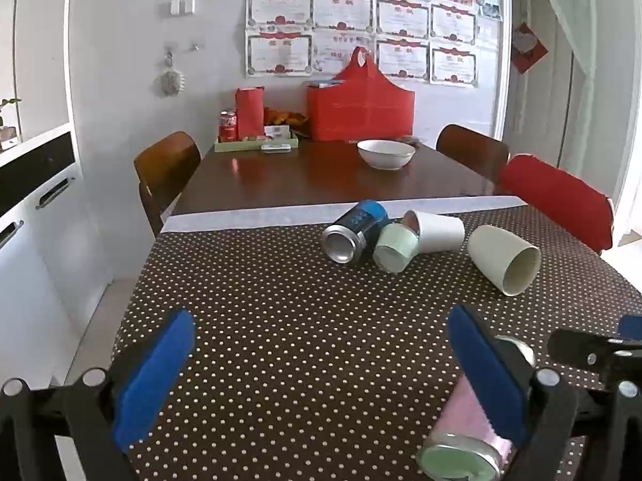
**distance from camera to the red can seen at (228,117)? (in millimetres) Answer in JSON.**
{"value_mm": 1163}

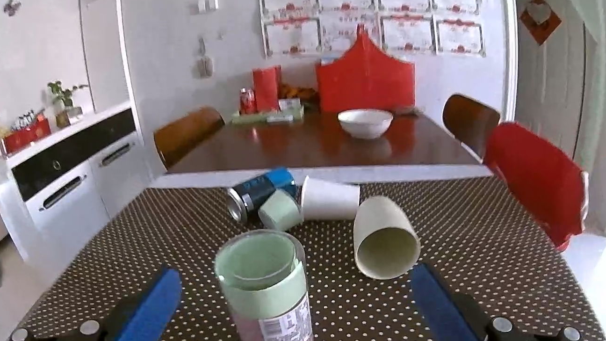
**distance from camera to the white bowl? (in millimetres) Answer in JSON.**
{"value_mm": 826}

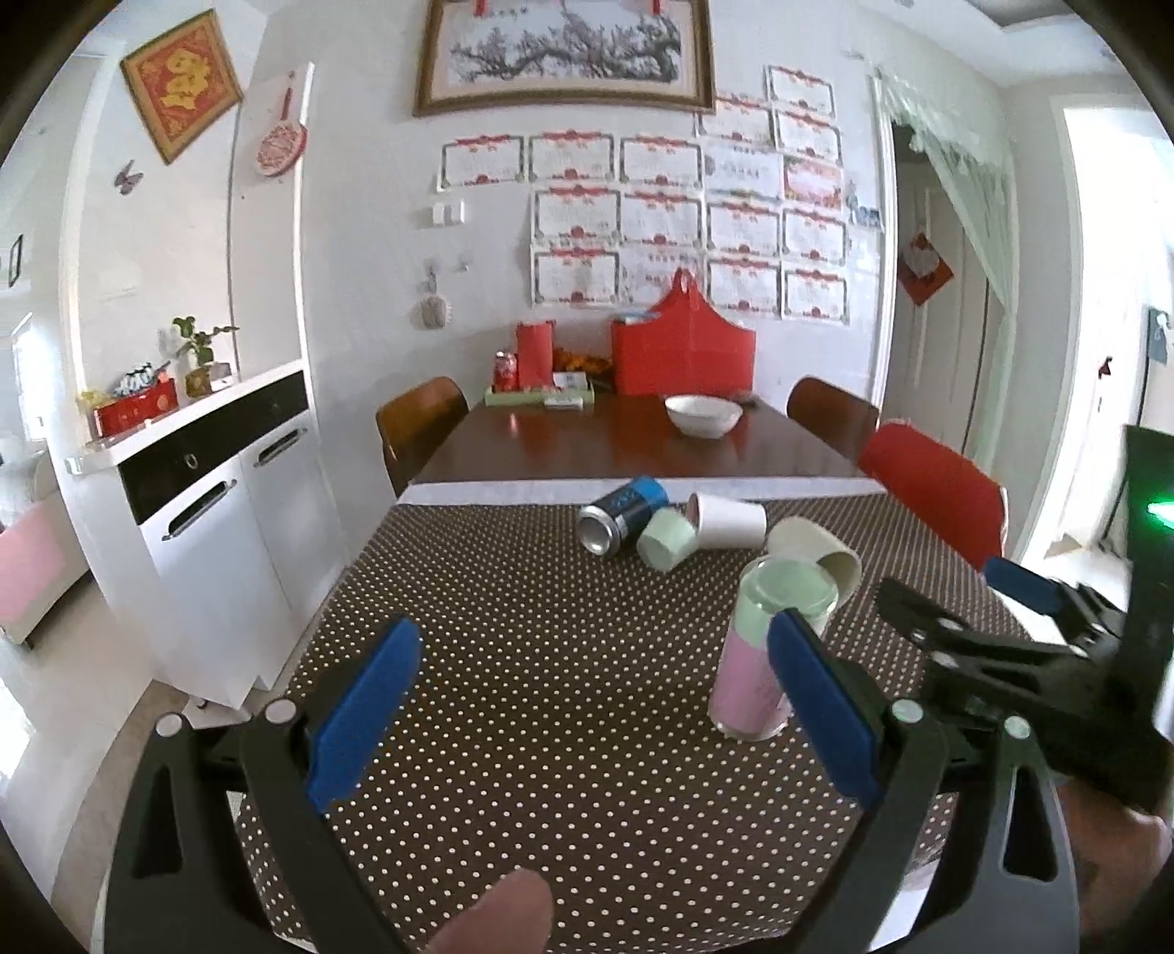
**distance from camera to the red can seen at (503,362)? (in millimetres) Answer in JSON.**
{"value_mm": 1261}

